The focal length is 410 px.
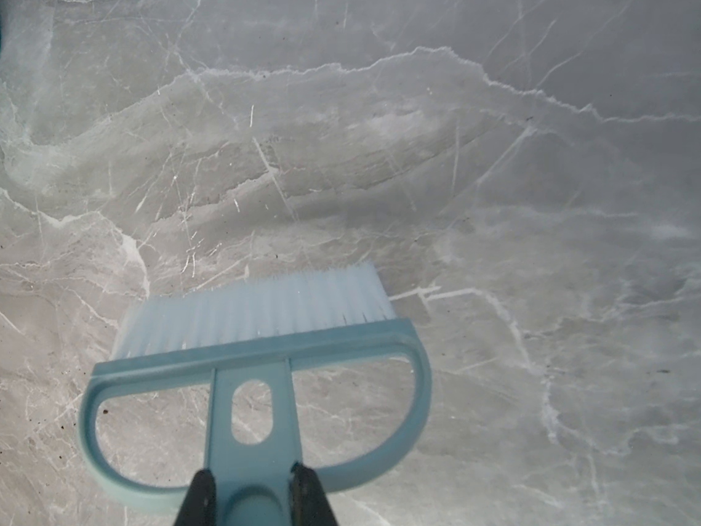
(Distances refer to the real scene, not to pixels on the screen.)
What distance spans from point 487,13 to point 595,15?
0.04 metres

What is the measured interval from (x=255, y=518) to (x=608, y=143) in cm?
18.4

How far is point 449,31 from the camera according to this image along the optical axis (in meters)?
0.21

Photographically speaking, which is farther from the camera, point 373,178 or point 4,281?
point 4,281

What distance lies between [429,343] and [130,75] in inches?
9.28

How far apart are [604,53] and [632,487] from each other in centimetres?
15.4

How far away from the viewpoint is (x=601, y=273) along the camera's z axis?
18.5 centimetres

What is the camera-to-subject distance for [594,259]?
0.19 m

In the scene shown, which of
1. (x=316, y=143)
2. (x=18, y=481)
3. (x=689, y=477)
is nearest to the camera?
(x=689, y=477)

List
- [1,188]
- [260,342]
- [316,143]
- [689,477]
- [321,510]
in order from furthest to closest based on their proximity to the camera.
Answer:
[1,188], [316,143], [689,477], [260,342], [321,510]

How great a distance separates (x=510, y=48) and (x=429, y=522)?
19.3 cm

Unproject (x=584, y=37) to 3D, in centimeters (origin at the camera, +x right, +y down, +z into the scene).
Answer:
(9.1, -8.6, 19.5)

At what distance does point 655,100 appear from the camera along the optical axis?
0.19m

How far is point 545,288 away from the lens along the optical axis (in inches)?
7.41

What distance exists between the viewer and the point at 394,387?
19.6 centimetres

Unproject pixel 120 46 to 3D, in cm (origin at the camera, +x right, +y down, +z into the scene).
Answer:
(-15.4, -13.7, 25.0)

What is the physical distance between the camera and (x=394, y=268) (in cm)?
20.1

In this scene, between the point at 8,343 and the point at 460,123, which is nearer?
the point at 460,123

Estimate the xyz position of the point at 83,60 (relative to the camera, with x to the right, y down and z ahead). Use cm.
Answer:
(-18.8, -13.5, 25.7)

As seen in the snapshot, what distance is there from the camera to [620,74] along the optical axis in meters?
0.19

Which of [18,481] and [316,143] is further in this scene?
[18,481]

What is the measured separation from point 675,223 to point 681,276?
0.060 feet

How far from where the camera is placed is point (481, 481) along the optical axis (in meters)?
0.19
